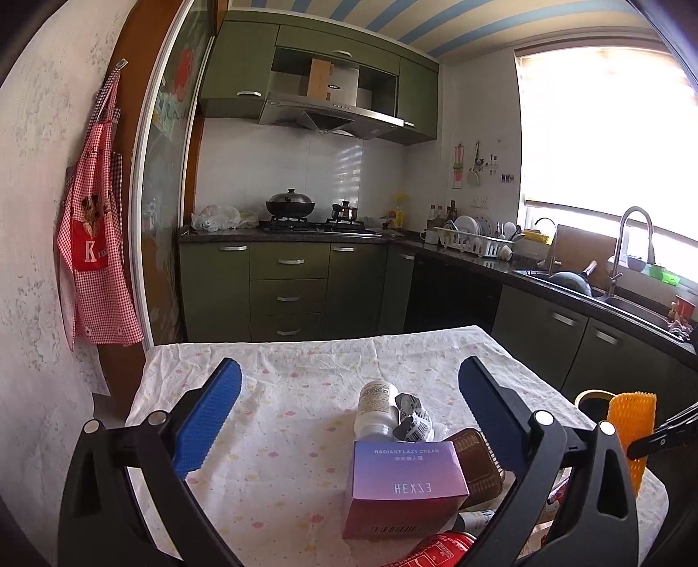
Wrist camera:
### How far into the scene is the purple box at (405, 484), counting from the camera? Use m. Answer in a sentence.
The range from the camera to the purple box at (405, 484) is 0.136 m.

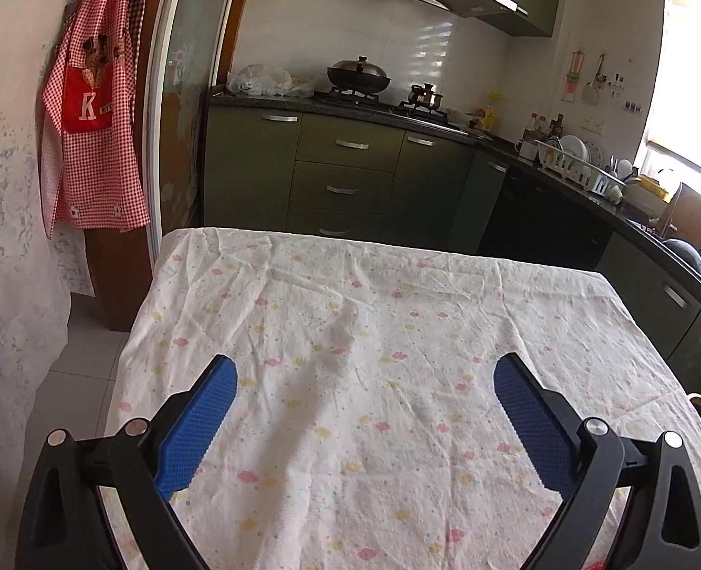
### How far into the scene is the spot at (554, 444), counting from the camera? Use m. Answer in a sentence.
The range from the camera to the spot at (554, 444) is 0.063 m.

